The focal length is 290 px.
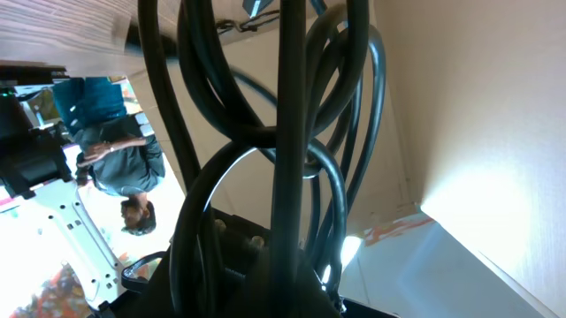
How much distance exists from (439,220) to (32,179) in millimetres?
1079

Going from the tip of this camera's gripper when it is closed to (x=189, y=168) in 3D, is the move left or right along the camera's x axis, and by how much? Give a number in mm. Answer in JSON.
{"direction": "left", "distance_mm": 29}

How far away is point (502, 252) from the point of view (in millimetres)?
707

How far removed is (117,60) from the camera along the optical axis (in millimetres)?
568

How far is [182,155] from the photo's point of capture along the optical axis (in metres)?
0.092

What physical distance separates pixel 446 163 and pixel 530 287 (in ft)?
1.112

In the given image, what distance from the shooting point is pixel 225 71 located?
0.087m

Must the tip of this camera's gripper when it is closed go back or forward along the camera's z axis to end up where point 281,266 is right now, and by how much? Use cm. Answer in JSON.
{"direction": "back", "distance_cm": 2.4}

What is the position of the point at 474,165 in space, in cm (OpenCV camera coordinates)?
(45.8, 1.4, 68.3)

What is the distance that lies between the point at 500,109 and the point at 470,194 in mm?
291

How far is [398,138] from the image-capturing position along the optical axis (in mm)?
1010

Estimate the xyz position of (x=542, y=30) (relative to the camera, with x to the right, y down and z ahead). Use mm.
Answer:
(380, -190, 417)

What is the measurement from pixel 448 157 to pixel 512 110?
273mm

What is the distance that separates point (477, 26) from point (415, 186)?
0.654 meters

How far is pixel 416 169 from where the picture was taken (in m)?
1.005

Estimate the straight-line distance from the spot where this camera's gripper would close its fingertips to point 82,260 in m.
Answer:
0.447

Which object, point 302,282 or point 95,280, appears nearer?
point 302,282

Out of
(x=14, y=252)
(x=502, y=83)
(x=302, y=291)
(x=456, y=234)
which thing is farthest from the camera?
(x=14, y=252)

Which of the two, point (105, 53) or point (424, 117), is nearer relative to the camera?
point (105, 53)

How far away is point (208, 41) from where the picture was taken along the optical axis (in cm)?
8.3

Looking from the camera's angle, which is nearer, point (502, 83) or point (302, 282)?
point (302, 282)

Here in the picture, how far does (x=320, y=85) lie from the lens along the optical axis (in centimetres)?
9.9

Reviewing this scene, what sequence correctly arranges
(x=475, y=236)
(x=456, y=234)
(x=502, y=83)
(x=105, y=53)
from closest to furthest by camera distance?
(x=105, y=53)
(x=502, y=83)
(x=475, y=236)
(x=456, y=234)

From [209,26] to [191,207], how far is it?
2.15 inches

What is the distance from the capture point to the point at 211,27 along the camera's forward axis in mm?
82

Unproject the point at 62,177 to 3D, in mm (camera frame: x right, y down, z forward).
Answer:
(-315, 24, 404)

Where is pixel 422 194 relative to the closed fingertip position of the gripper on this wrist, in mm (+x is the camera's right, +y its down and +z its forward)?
(501, 92, 934)
